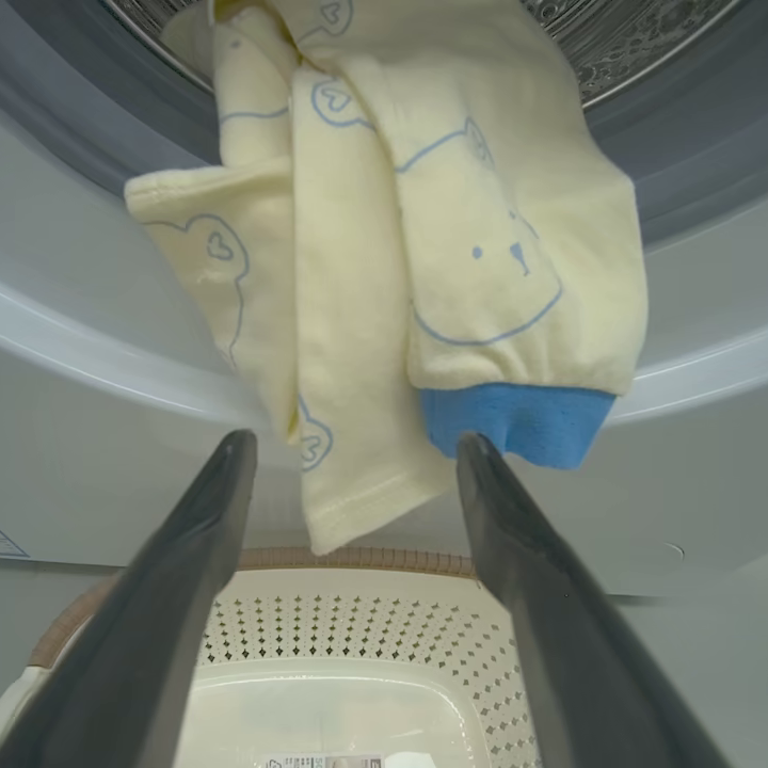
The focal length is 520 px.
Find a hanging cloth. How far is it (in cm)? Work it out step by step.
Position in the image: (335, 501)
Opposite edges: (212, 330), (588, 129)
Span in the image = √((588 - 212)² + (330 - 129)²) = 426 px
Real span ≈ 15.1 cm
Depth = focal length × real span / span in the image = 520 × 15.1 / 426 = 18.4 cm
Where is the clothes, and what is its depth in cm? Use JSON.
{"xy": [420, 246], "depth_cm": 14.2}
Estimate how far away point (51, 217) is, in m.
0.179
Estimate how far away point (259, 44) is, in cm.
17.9
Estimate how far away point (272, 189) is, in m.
0.159
